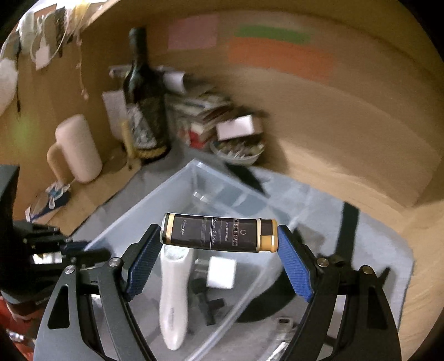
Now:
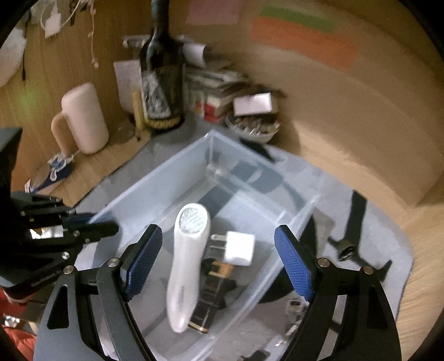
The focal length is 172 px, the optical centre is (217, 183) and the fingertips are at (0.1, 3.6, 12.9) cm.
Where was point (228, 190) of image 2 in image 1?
[213, 215]
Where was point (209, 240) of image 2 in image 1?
[193, 264]
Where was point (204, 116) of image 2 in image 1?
[189, 143]
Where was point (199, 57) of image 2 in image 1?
[179, 85]
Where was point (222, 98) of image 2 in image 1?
[205, 124]
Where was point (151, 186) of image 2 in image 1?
[141, 214]
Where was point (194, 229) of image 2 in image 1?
[179, 255]
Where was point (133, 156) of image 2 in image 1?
[124, 185]
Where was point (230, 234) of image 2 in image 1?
[213, 259]
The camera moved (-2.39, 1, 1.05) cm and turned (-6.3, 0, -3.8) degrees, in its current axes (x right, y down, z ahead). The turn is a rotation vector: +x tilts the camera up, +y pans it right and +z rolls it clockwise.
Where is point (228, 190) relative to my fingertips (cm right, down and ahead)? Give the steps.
Same point in image 1: (213, 215)
Lens distortion: small
Corrected for the turn = (213, 215) rotated by (6.3, 0, 3.8) degrees = (212, 195)
Shift in x = 212 - 228 = -16 px
Pixels from centre = 212 - 217 = -5 px
Depth = (focal length · move right - pixels from centre · move ahead) / shift = (172 · (-2.39) - (-5) · 1.05) / (-16) = (-411.08 - (-5.25)) / (-16) = -405.83 / (-16) = 25.4 cm
Right of the camera = (x - centre x) · depth / focal length = (228 - 217) · 25.4 / 172 = 1.6 cm
Down from the camera = (y - centre y) · depth / focal length = (190 - 183) · 25.4 / 172 = 1.0 cm
From the fingertips = (right, down, depth) - fingertips = (1.6, 1.0, 25.4) - (0.1, 3.6, 12.9) = (1.5, -2.6, 12.5) cm
Between the fingers? no
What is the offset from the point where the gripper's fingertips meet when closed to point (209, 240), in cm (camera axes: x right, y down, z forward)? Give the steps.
Same point in image 1: (193, 264)
Lens distortion: too large to triangulate
Estimated depth ≈ 20.9 cm
Right of the camera ≈ -1.0 cm
Down from the camera ≈ 7.1 cm
From the fingertips = (right, down, depth) - fingertips = (-1.0, 7.1, 20.9) - (0.1, 3.6, 12.9) = (-1.1, 3.5, 8.0) cm
Between the fingers? no
